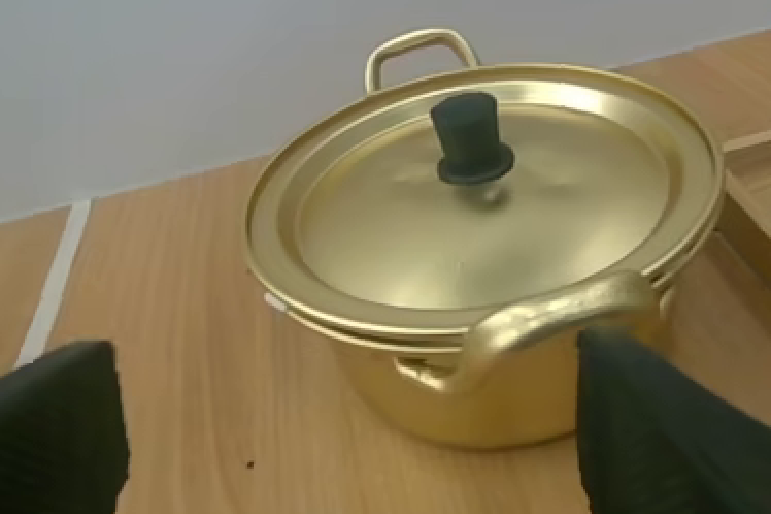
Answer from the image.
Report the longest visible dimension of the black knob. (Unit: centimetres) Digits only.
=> 3.1
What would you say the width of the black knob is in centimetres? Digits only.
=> 2.1
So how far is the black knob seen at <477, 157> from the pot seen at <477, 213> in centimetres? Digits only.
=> 2.1
